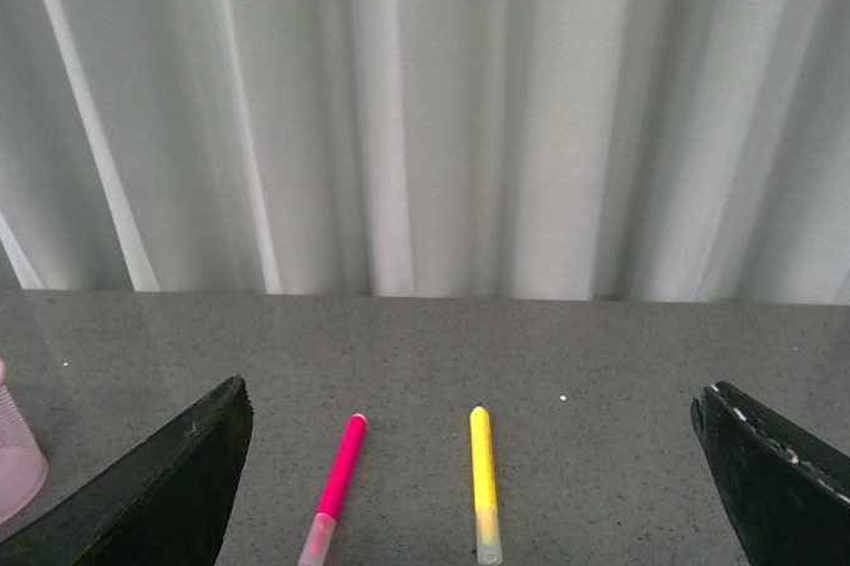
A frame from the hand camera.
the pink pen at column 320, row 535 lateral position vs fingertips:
Left by 0.08 m
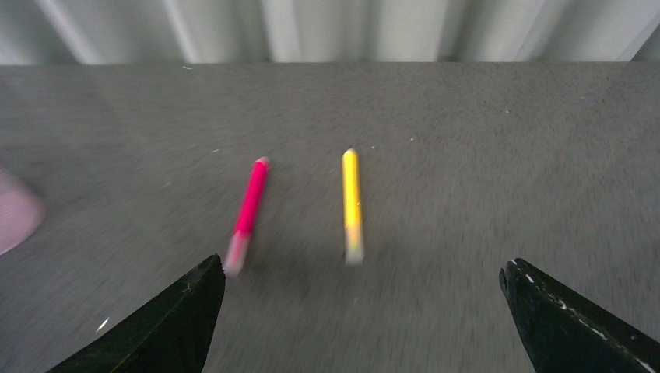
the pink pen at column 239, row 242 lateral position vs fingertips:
Left by 0.10 m
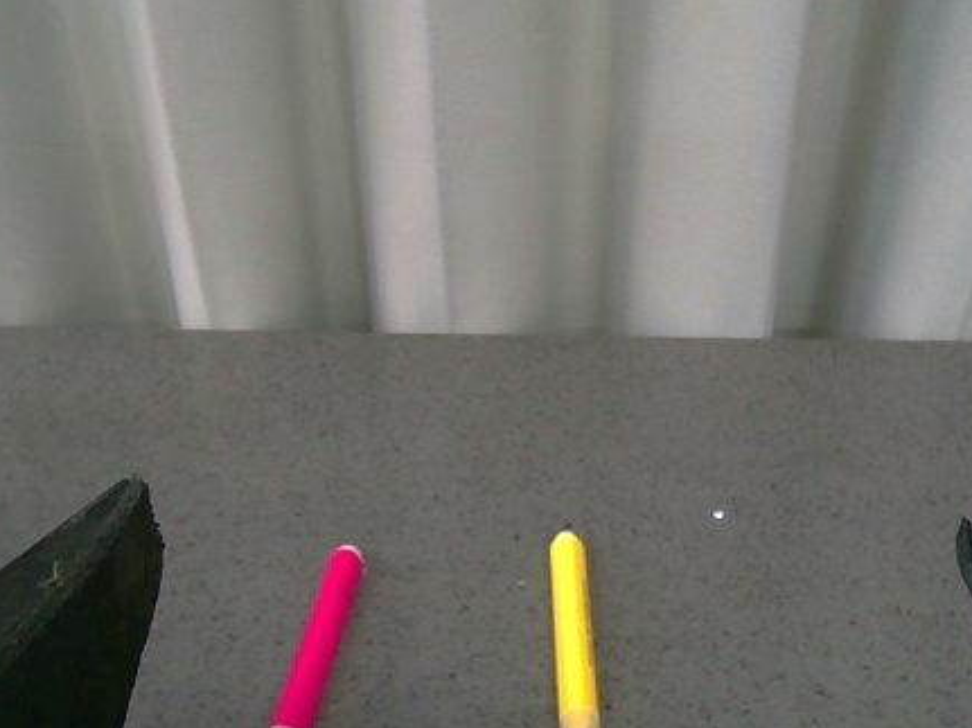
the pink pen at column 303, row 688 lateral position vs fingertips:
Left by 0.07 m
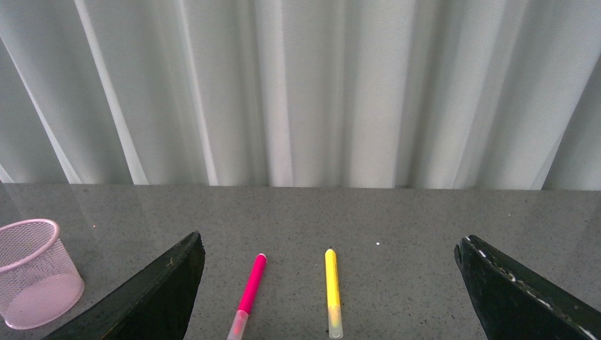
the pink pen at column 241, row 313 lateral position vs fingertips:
Left by 0.08 m
